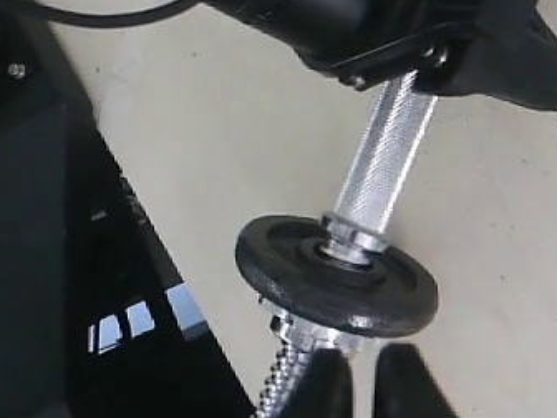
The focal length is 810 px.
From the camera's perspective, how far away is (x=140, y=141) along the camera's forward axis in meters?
0.480

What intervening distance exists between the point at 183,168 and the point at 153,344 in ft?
0.531

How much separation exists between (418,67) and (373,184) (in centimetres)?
5.7

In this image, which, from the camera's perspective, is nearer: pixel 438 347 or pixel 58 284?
pixel 438 347

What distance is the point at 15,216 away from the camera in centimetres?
50.6

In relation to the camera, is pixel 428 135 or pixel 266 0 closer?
pixel 266 0

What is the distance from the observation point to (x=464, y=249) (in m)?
0.381

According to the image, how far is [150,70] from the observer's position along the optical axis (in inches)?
18.95

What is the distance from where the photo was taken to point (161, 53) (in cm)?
47.8

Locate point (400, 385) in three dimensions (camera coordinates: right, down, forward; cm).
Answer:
(1.5, 2.2, 10.2)

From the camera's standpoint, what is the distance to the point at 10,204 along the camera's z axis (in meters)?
0.504

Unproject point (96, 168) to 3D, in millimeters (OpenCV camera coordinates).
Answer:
(-108, -25, 503)

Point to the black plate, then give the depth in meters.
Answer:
[363, 296], 0.305 meters

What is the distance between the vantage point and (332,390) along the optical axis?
0.101 meters

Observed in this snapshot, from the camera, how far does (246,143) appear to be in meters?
0.446

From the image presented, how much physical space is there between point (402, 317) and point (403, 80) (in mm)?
89

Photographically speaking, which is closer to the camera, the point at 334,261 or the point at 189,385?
the point at 334,261

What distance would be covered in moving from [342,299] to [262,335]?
5.52 inches
